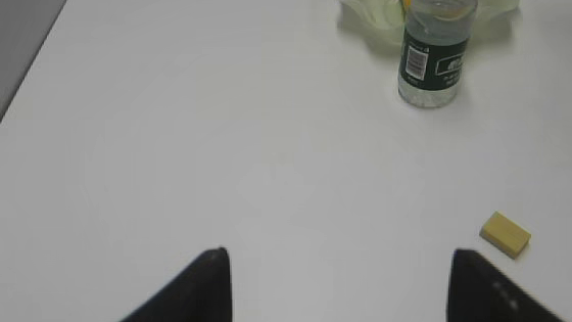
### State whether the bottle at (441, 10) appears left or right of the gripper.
Easy: right.

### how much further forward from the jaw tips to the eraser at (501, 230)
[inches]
The eraser at (501, 230): 9.3 in.

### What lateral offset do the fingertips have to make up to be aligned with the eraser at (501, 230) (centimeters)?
Approximately 12.7 cm to the right.

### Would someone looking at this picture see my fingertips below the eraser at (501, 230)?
Yes.

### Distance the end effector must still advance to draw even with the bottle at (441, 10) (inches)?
Something like 12.8 in.

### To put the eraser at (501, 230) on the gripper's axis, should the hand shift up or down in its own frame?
You'd move down.

